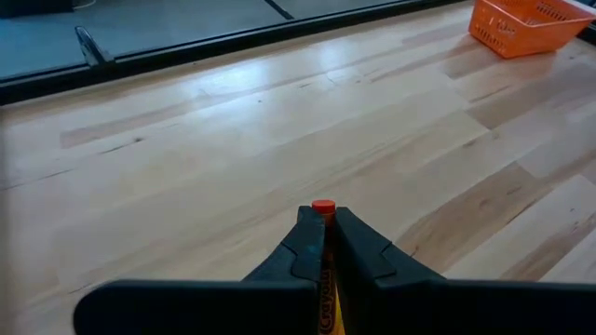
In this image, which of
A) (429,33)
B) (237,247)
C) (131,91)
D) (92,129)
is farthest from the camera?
(429,33)

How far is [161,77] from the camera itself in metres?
0.362

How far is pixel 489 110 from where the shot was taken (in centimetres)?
37.8

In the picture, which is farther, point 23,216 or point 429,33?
point 429,33

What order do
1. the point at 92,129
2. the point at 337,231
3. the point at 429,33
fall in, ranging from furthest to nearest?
the point at 429,33 → the point at 92,129 → the point at 337,231

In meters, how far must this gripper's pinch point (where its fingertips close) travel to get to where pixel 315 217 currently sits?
0.018

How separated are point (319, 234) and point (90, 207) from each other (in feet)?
0.790

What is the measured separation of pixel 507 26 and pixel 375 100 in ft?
0.847

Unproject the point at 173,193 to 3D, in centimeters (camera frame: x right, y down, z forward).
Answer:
(-10.9, 2.0, 26.0)

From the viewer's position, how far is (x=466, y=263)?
242 mm

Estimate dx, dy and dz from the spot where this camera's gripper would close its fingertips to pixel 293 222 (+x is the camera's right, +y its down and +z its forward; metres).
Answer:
(-0.015, 0.025, 0.143)

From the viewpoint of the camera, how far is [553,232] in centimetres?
26.8

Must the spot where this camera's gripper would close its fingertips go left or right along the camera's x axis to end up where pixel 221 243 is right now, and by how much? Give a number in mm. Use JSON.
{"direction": "left", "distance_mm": 72}

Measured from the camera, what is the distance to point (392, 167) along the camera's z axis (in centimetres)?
30.2

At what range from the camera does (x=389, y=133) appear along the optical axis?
333 millimetres

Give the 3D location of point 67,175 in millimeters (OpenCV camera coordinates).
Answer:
(-204, 5, 262)

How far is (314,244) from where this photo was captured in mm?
74

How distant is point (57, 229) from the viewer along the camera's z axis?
230 millimetres

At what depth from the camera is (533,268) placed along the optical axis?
0.244m

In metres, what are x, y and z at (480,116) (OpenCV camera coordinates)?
(0.221, -0.065, 0.368)

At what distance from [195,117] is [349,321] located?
0.957ft

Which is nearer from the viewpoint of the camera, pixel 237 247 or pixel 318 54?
pixel 237 247

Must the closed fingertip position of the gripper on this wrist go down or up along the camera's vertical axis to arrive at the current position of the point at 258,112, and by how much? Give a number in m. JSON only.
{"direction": "up", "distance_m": 0.084}

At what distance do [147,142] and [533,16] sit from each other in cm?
66.3

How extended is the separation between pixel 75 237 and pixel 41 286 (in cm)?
3.7

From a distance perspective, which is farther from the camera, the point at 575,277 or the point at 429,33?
the point at 429,33

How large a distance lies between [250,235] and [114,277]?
99 millimetres
